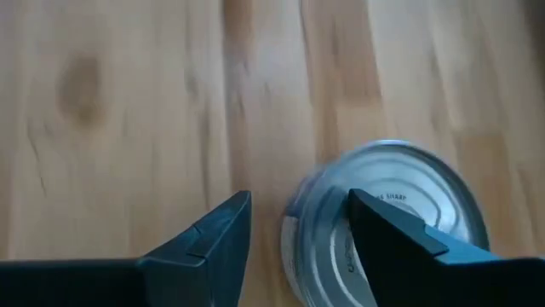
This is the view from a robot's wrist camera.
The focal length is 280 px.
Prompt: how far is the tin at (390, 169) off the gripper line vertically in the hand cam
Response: up: 0.8 centimeters

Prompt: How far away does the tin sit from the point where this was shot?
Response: approx. 11.7 centimeters

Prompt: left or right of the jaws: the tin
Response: right

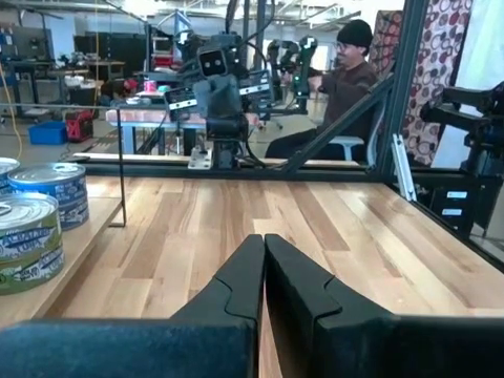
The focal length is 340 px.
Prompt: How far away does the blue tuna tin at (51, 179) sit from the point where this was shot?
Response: approx. 39.1 centimeters

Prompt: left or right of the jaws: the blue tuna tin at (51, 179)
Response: left

